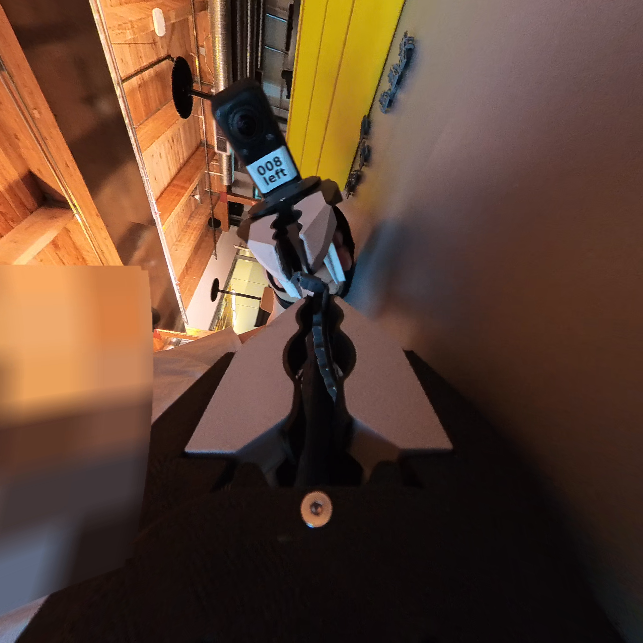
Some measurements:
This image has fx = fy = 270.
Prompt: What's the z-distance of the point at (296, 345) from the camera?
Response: 10.2 cm

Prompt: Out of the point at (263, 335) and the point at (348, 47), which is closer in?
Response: the point at (263, 335)

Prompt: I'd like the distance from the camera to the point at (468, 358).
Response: 9.4 cm

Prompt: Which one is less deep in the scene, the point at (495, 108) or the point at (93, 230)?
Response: the point at (495, 108)

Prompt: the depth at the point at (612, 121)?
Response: 6.2 cm

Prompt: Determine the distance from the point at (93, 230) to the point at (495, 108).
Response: 425.2 cm

